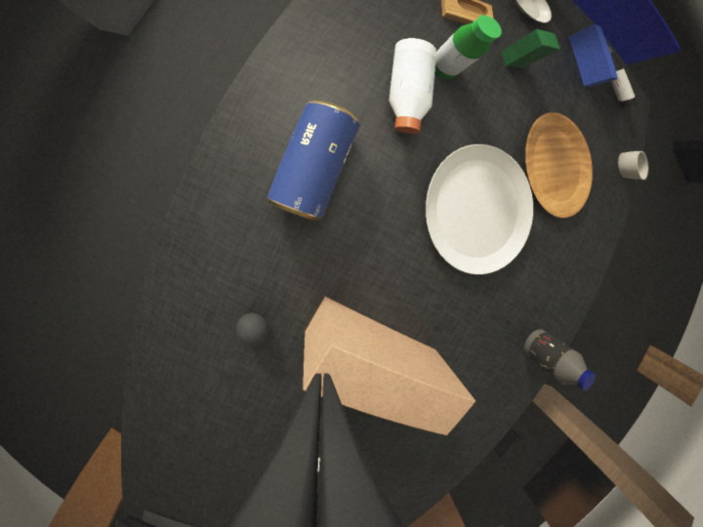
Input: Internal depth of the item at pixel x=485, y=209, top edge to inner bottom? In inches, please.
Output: 0.5 inches.
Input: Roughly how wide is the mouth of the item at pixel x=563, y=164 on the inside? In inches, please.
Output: 6.6 inches.
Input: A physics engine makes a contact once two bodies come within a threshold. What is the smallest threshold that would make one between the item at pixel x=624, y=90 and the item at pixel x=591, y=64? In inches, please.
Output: 2.7 inches.
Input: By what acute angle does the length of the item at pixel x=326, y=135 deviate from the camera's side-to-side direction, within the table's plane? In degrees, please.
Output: 68°.
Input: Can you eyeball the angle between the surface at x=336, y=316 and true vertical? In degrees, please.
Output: 0°.
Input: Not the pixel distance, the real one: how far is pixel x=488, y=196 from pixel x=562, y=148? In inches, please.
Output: 7.4 inches.
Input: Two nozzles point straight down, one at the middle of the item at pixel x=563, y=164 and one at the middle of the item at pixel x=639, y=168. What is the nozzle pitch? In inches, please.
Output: 9.4 inches.
